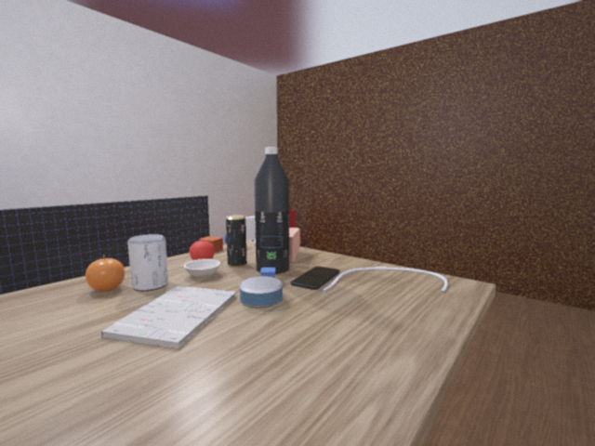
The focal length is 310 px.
- Which of the can at (261, 292) and point (281, 236) is at the front, depth-wise?
- The can at (261, 292)
- Which of point (273, 292) and the bottle at (271, 215) is at the front, depth-wise?
- Point (273, 292)
- Which of point (203, 250) and point (87, 277) is at the front, depth-wise?
- Point (87, 277)
- Which of point (120, 442) and the phone at (315, 278) is at the front, depth-wise?
- Point (120, 442)
- Range to point (47, 222)? Report lengths in m.
- 0.945 m
